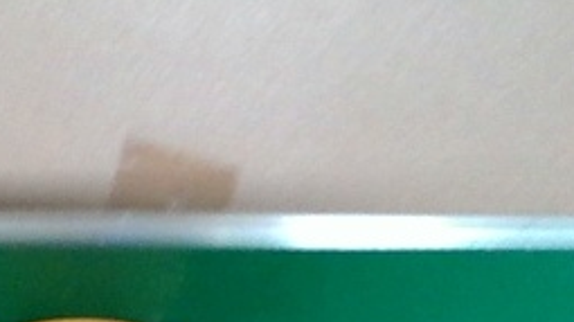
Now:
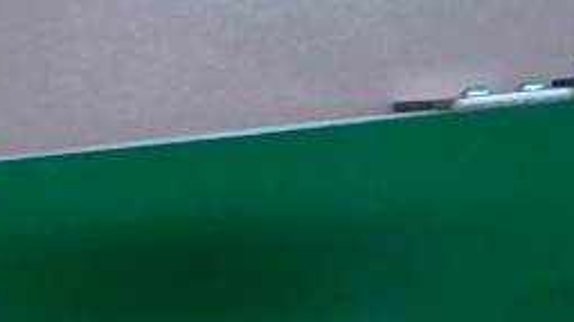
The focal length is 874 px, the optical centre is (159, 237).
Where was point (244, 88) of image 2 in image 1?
out of view
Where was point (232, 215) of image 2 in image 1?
out of view
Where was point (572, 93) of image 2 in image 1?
out of view
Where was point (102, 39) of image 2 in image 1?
[548, 47]
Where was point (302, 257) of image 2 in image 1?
out of view
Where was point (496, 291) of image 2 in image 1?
out of view
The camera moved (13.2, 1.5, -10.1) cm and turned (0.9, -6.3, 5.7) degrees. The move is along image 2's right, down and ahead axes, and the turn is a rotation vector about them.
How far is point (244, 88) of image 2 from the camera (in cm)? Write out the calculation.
Match in image 1: out of view, so can't triangulate
Depth ~ 30.0 cm
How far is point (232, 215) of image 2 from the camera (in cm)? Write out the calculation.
Match in image 1: out of view, so can't triangulate
Depth ~ 23.7 cm
